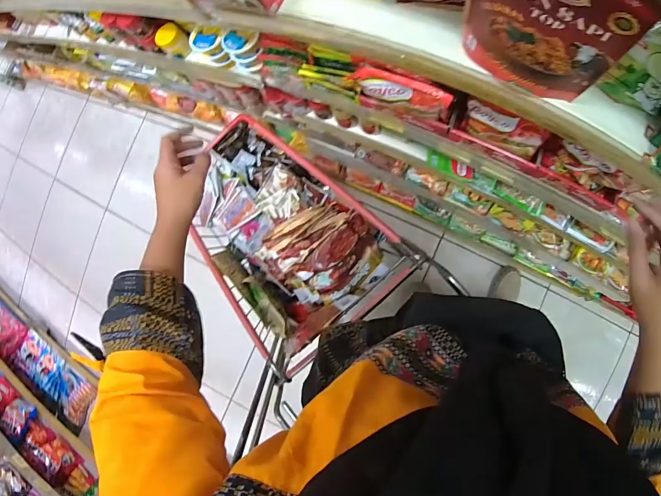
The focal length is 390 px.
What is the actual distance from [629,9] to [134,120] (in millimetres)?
1656

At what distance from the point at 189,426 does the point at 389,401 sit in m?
0.146

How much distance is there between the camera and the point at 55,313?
143.5 cm

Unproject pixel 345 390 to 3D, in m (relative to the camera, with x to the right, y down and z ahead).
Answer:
(0.011, 0.095, 0.251)

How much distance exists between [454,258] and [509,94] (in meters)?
0.945

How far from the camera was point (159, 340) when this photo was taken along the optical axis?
1.028 ft

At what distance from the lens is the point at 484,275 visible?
1194mm

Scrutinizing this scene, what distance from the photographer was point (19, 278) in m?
1.567

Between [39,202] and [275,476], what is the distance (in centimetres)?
198.8

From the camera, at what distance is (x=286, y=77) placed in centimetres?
56.1

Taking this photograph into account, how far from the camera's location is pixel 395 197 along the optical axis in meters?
1.067

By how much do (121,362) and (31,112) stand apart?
7.208ft

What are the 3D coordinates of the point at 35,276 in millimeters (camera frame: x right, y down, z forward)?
(-1460, 149, 1531)

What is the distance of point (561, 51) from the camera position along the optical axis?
0.231m

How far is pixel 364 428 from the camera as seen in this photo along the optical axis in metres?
0.216

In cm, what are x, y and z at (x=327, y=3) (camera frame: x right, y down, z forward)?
(0.2, -25.7, 35.4)

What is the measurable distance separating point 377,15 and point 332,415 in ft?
1.211

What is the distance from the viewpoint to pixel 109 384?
283mm
